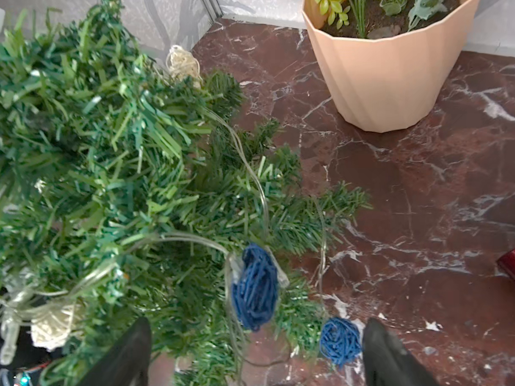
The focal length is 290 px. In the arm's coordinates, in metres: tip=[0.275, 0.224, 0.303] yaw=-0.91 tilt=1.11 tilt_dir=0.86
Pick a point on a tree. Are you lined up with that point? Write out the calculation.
Tree: pixel (78, 158)
Where the gripper would land if lowered vertically: (330, 358)
Error right in the image ≈ -0.097 m
Error up in the image ≈ 0.078 m
Image right, in the arm's axes = (cos(yaw), sin(yaw)) = (cos(-0.91), sin(-0.91)) = (0.614, -0.790)
Image up, in the arm's axes = (-sin(yaw), cos(yaw)) = (0.790, 0.614)
Move = error right × image right + error up × image up = -0.097 × (0.614, -0.790) + 0.078 × (0.790, 0.614) = (0.002, 0.125) m
New position = tip + move = (0.275, 0.224) + (0.002, 0.125) = (0.277, 0.349) m
Distance to move = √(0.002² + 0.125²) = 0.125 m
Lined up (within 0.02 m)? 0.125 ≥ 0.02, so no
